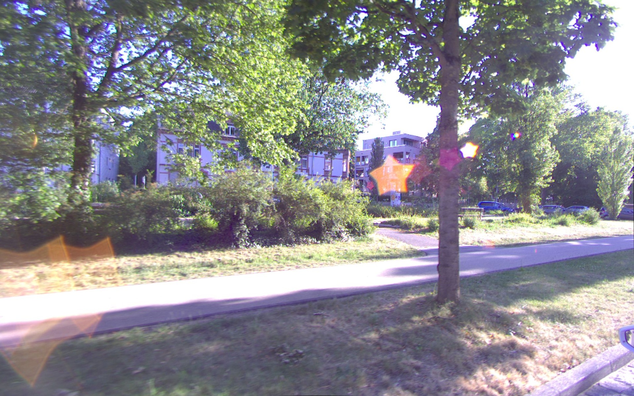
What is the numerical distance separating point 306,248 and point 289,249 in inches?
19.8

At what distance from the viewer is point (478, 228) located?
42.3 ft

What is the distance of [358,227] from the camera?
10986 millimetres

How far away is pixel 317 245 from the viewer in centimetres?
805

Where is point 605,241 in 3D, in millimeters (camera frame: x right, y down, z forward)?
(10377, 1415, 11805)

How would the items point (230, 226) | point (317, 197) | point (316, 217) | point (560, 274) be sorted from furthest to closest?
point (316, 217) → point (317, 197) → point (230, 226) → point (560, 274)

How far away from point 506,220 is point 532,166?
18.4 metres

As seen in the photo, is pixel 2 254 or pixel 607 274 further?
pixel 607 274

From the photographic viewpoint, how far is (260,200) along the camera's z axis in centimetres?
834

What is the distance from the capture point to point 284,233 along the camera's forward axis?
9103 millimetres

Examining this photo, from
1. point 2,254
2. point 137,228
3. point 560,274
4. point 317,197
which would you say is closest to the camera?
point 2,254

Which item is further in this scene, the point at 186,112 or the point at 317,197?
the point at 186,112

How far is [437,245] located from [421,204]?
790 inches

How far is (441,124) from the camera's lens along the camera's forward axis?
4.08 meters

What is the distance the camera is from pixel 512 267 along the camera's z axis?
666 cm

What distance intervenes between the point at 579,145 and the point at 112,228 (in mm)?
55268

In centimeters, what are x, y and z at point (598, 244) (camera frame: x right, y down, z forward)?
(922, 141, 1074)

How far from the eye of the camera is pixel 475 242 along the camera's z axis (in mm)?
9861

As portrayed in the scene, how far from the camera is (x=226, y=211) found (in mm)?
7729

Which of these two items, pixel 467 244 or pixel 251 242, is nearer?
pixel 251 242

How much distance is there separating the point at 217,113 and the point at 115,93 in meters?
3.89

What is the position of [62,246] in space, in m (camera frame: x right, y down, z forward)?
(-5.08, 0.87, 6.42)

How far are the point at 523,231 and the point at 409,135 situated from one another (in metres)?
66.1
